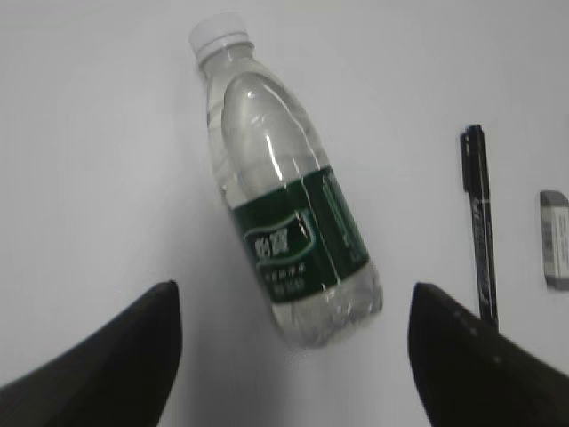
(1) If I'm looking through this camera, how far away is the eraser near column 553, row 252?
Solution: ~28.9 cm
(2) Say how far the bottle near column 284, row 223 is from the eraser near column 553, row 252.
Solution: ~19.3 cm
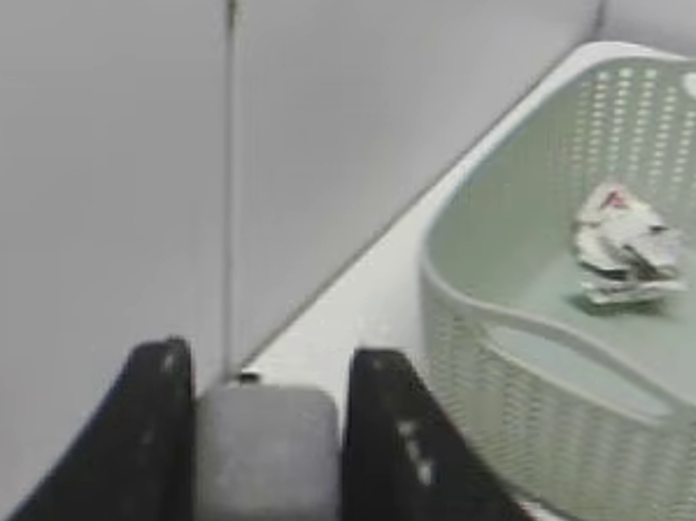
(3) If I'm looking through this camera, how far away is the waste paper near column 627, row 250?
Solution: ~54.8 cm
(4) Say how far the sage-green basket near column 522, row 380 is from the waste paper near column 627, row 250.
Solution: ~15.5 cm
